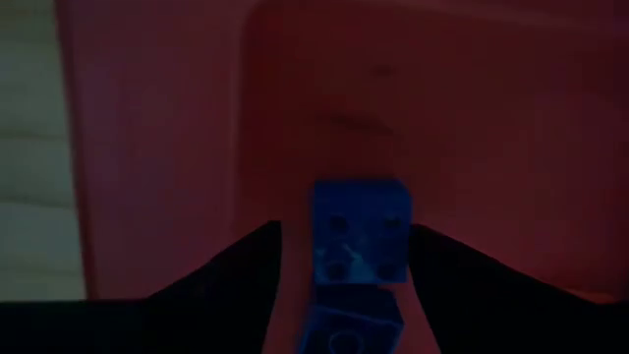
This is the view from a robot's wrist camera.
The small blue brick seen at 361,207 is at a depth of 10.4 cm.
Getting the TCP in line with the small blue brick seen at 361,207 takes 0.4 cm right and 1.0 cm up.
